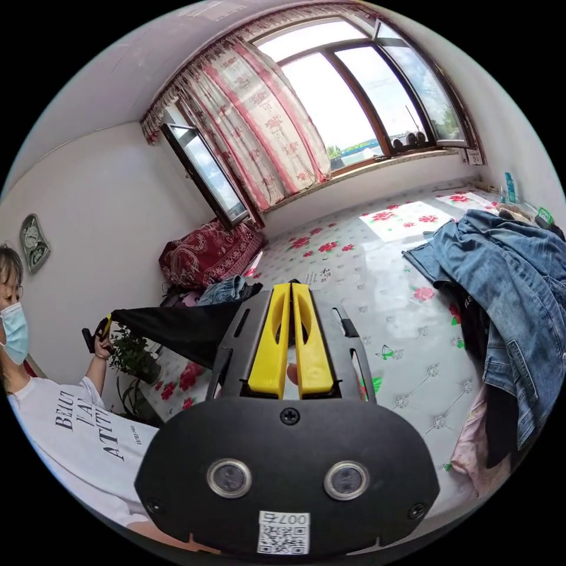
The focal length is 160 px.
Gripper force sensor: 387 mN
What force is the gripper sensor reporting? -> 387 mN
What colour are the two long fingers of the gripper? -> Yellow
What depth would a depth sensor at the camera report for point (x=302, y=224)? -> about 1.69 meters
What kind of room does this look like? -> A bedroom
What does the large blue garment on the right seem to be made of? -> It seems to be made of denim.
Tell me how far into the scene the bed located at (x=407, y=330) sits, measured from the camera. -> about 0.43 meters
